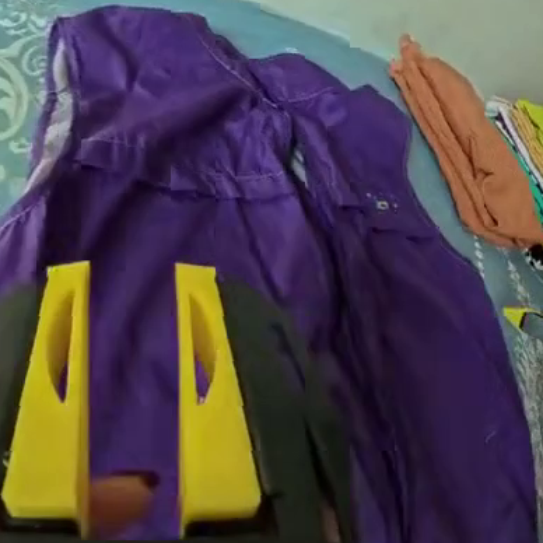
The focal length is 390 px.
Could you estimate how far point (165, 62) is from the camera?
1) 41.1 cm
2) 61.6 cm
1)
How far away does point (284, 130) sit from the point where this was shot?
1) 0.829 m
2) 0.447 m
2)
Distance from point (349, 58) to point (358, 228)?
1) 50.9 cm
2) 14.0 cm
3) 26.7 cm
1)
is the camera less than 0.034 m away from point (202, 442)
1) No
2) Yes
1)
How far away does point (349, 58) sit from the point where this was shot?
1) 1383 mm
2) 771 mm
2)
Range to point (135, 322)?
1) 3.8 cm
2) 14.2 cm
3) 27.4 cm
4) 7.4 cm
3)
